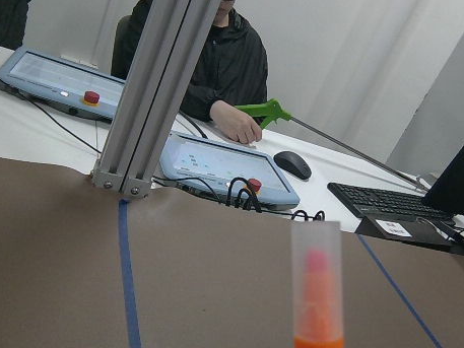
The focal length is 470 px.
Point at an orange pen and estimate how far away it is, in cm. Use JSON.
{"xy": [317, 240], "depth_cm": 14.2}
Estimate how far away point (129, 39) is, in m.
1.366
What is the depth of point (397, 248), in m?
0.827
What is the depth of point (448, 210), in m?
1.051
